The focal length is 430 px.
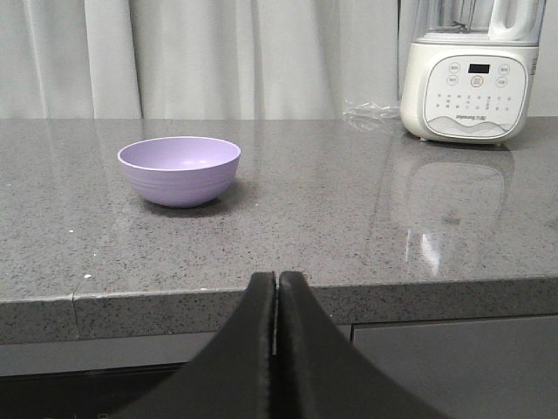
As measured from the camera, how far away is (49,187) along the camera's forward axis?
1.768 feet

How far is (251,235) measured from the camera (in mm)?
431

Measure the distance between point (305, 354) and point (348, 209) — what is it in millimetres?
425

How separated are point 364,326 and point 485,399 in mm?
169

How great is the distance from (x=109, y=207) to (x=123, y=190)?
0.05 m

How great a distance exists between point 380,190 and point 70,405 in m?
0.41

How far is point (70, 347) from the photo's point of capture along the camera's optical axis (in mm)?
365

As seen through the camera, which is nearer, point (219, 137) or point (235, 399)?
point (235, 399)

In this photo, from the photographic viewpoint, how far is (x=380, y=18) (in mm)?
912

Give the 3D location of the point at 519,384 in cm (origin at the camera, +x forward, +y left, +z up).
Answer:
(44.0, -24.2, -18.9)

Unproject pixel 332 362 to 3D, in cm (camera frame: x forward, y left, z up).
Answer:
(7.5, -0.9, -2.9)

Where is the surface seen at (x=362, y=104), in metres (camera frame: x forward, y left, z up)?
(0.980, -0.190, 0.207)

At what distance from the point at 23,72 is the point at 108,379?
734mm

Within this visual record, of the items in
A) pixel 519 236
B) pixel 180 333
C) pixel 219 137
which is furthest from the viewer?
pixel 219 137

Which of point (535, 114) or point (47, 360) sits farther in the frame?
point (535, 114)

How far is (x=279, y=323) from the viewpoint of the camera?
10.4 cm

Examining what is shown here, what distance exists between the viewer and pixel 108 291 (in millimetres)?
339

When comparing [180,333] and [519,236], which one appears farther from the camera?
[519,236]

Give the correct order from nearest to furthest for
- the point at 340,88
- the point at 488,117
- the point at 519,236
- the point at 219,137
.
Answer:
the point at 519,236 < the point at 488,117 < the point at 219,137 < the point at 340,88

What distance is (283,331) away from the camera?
0.10 metres

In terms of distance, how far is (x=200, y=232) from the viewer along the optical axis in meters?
0.43

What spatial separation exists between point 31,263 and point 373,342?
309mm

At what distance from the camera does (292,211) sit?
1.599 feet
